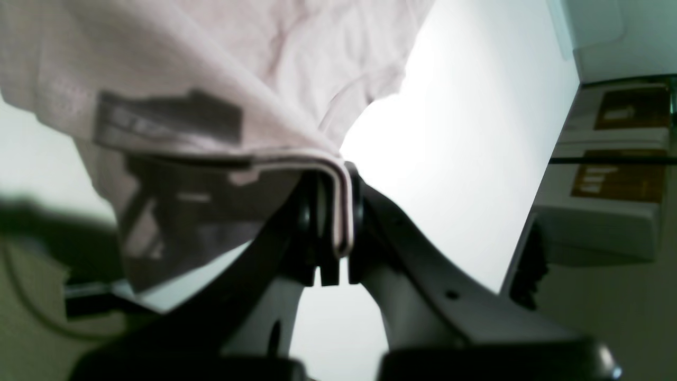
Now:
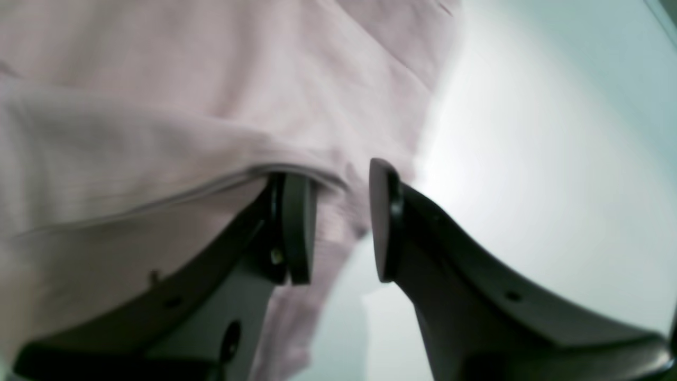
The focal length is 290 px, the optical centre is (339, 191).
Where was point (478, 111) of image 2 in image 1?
[451, 46]
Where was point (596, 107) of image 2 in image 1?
[511, 76]
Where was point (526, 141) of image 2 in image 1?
[471, 79]
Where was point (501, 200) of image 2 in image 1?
[449, 110]
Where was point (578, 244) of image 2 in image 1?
[480, 155]
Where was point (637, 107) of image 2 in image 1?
[531, 87]
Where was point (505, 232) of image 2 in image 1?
[446, 131]
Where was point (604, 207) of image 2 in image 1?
[497, 139]
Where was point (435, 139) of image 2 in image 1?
[425, 53]
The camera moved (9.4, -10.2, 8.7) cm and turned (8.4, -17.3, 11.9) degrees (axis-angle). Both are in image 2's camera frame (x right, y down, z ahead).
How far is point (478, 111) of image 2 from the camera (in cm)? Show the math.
In image 1: (451, 46)
Lens distortion: small
Corrected for the turn = (451, 46) rotated by (-8.4, 17.3, -11.9) degrees = (521, 47)
Shift in y = 47 - 111 = -64 px
Pixels from centre = 47 - 191 = -144 px
Depth = (focal length * move down - pixels from centre * move ahead) / shift = (290 * (-10.2) - (-144) * 8.7) / (-64) = (-2958 - (-1252.8)) / (-64) = -1705.2 / (-64) = 26.6 cm
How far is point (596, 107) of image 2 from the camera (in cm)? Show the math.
In image 1: (511, 76)
Lens distortion: small
Corrected for the turn = (511, 76) rotated by (-8.4, 17.3, -11.9) degrees = (610, 52)
Shift in y = 52 - 107 = -55 px
Pixels from centre = 52 - 191 = -139 px
Depth = (focal length * move down - pixels from centre * move ahead) / shift = (290 * (-10.2) - (-139) * 8.7) / (-55) = (-2958 - (-1209.3)) / (-55) = -1748.7 / (-55) = 31.8 cm
